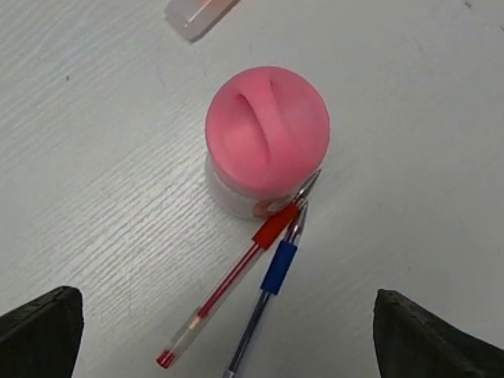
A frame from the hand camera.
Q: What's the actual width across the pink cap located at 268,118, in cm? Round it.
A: 4
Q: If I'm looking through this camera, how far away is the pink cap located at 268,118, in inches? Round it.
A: 7
